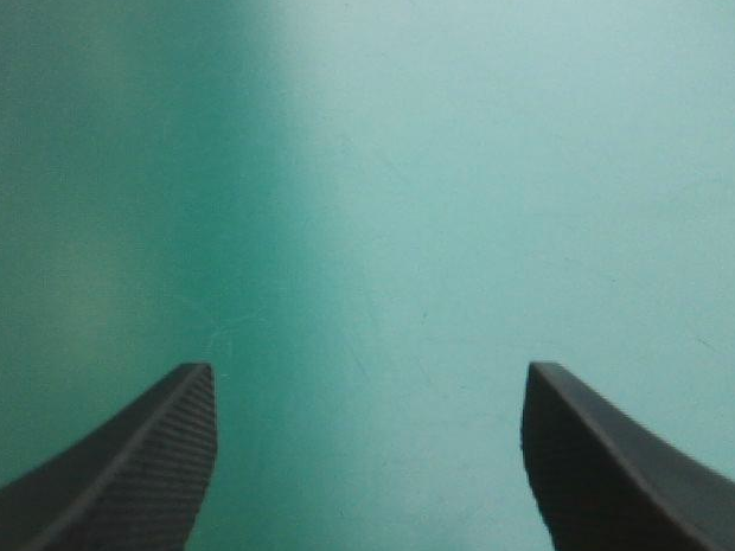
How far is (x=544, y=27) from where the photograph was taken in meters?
0.343

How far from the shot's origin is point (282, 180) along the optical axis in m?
0.283

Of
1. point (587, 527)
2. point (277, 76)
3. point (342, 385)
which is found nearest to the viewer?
point (587, 527)

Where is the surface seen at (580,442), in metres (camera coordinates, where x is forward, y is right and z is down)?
(0.094, 0.033, 0.026)

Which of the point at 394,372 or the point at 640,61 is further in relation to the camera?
the point at 640,61

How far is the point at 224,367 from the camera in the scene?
0.233 metres

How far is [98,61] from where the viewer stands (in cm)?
32.7

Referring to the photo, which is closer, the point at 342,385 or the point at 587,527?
the point at 587,527

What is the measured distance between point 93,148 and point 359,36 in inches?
6.33

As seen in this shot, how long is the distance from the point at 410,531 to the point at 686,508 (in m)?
0.144

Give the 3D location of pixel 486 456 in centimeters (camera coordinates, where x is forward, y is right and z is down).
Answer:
(21.6, 4.3, 6.5)

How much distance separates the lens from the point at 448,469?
213 millimetres

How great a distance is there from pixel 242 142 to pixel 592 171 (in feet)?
0.572

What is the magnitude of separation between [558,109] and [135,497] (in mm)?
285

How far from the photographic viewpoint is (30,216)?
27.2cm

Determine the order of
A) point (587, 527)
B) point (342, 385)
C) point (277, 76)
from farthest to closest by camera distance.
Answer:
point (277, 76) > point (342, 385) > point (587, 527)

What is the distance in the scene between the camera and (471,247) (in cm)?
26.3

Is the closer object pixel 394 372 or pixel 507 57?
pixel 394 372

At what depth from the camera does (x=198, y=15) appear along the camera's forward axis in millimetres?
349

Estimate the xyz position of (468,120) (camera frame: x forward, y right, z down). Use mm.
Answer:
(304, 53, -82)

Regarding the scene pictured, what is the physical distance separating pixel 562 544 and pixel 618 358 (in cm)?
14.9

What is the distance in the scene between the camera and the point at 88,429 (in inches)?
8.66

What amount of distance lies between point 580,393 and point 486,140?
21.6 centimetres
